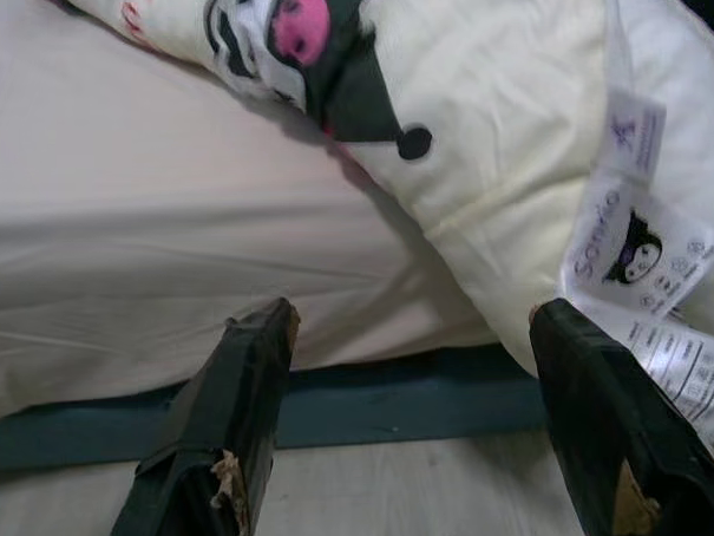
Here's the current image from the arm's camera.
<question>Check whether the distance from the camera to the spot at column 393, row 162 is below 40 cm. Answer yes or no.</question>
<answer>Yes.</answer>
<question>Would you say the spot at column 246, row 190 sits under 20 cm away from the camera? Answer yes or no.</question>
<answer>No.</answer>
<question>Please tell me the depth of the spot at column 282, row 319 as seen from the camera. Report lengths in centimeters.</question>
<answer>Around 9.7 cm.</answer>
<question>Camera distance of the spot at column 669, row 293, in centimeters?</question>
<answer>Around 24.0 cm.</answer>
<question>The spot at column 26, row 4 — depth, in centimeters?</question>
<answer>Around 44.9 cm.</answer>
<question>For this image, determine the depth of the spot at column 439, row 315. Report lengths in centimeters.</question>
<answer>Around 36.5 cm.</answer>
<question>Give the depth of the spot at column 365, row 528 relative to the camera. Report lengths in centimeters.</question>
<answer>Around 57.1 cm.</answer>
